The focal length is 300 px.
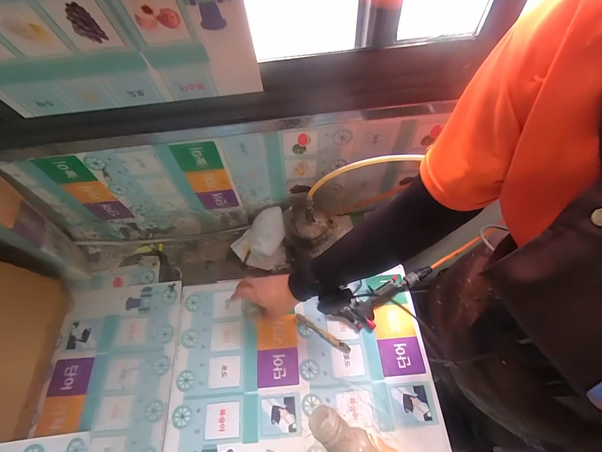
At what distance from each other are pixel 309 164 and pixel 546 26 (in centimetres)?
45.9

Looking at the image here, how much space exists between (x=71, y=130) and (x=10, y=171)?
0.194 meters

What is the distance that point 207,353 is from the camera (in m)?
0.667

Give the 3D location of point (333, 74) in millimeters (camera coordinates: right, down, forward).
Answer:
(52, -238, 477)

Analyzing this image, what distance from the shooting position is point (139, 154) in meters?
0.580

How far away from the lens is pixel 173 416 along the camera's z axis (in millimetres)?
610

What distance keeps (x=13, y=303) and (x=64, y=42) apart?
1.622ft

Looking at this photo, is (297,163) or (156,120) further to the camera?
(297,163)

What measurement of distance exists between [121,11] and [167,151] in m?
0.253

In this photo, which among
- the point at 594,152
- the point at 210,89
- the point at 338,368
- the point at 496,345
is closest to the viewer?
the point at 594,152

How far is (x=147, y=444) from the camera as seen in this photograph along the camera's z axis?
1.950ft

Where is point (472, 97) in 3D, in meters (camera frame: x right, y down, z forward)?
(0.159, -0.119, 0.281)

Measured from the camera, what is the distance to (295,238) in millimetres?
678

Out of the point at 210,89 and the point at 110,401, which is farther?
the point at 110,401

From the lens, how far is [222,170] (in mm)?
646

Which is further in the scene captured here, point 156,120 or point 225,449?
point 225,449

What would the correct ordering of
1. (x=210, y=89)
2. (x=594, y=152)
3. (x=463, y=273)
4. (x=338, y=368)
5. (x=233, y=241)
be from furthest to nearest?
(x=233, y=241) → (x=338, y=368) → (x=463, y=273) → (x=210, y=89) → (x=594, y=152)

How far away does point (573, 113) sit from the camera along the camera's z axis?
0.707 ft

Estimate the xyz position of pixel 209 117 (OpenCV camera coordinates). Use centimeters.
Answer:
(-15.8, -18.8, 52.6)

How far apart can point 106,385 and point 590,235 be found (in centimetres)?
83.6

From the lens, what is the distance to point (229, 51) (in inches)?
16.61

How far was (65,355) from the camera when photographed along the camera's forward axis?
684 millimetres

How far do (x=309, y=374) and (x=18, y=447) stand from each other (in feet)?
1.605
